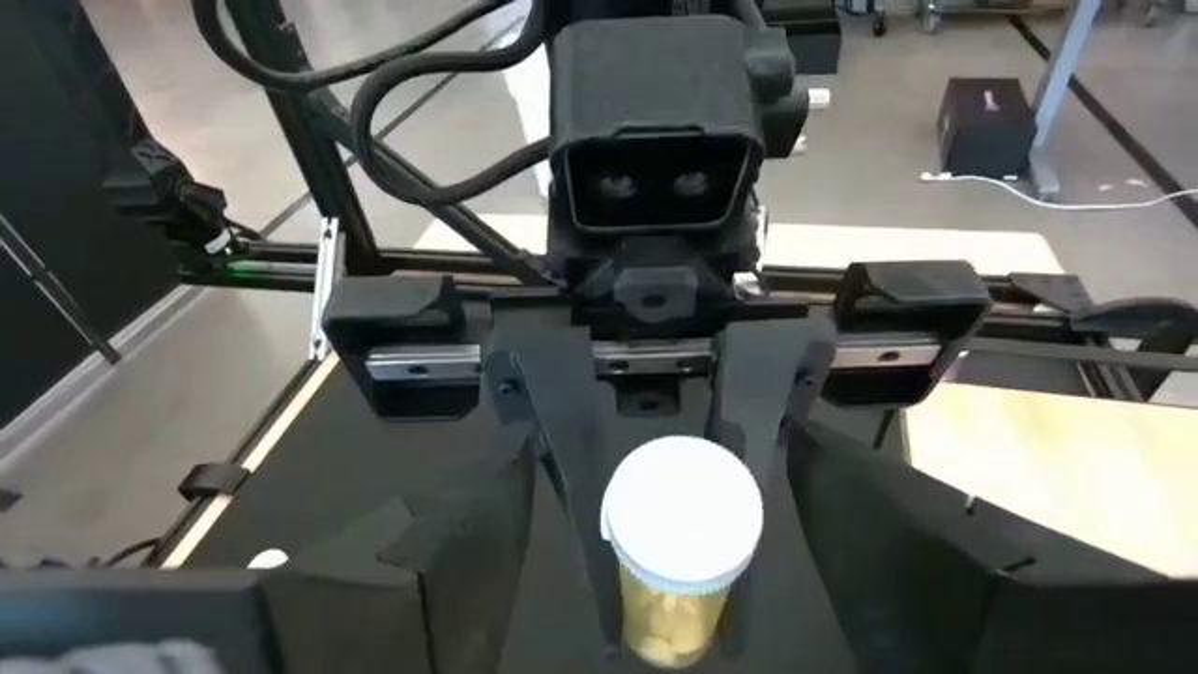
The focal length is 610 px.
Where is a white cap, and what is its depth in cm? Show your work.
Location: (684, 512)
Opposite edges: (612, 479), (753, 550)
Apparent size = √((753 − 612)² + (550 − 479)²) = 158 px
Actual size ≈ 2.6 cm
Distance = focal length × actual size / apparent size = 610 × 2.6 / 158 = 10.0 cm
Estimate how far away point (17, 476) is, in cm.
173.5
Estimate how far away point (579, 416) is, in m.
0.155
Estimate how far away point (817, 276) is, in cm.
62.8
